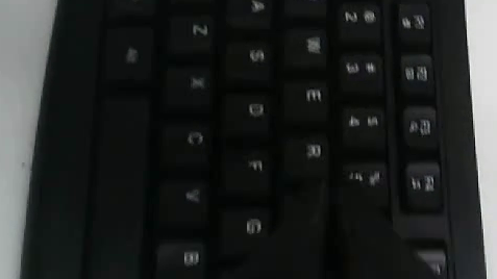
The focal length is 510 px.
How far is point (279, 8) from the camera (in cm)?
17.6
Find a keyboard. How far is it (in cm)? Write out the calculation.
Position in the image: (253, 48)
Edges: (38, 131), (472, 131)
Span in pixels = 472 - 38 = 434 px
Real span: about 14.3 cm
Depth = focal length * real span / span in pixels = 510 * 14.3 / 434 = 16.8 cm
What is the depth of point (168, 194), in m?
0.160
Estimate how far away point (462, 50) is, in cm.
17.9
